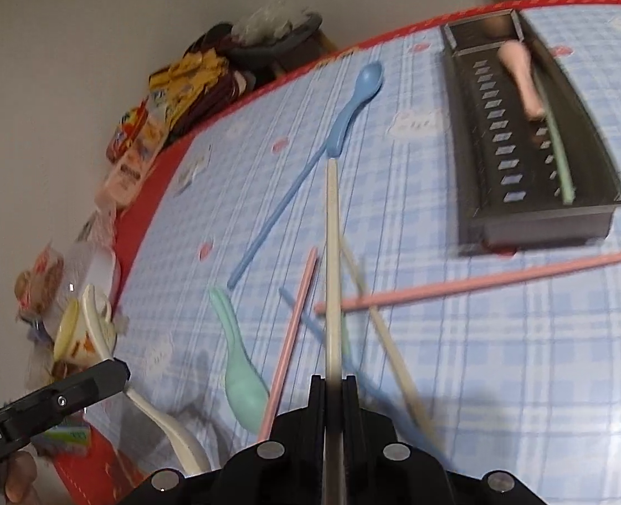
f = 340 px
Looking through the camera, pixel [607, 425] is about 10.3 centimetres away.
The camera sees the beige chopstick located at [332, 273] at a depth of 14.4 centimetres.
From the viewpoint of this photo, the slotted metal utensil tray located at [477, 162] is 22.7 centimetres away.
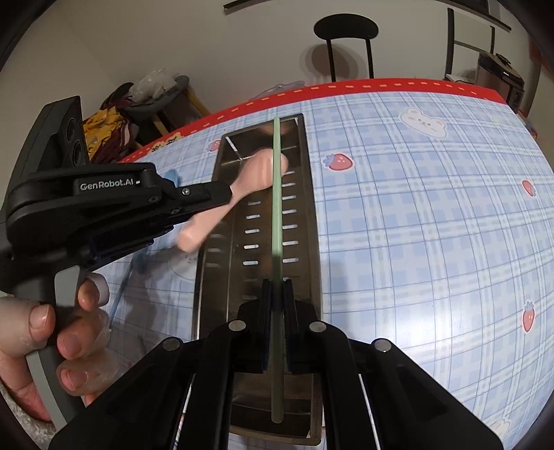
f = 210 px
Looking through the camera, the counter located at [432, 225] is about 15.1 centimetres away.
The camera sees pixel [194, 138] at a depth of 32.1 centimetres.
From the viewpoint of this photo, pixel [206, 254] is 16.7 centimetres away.
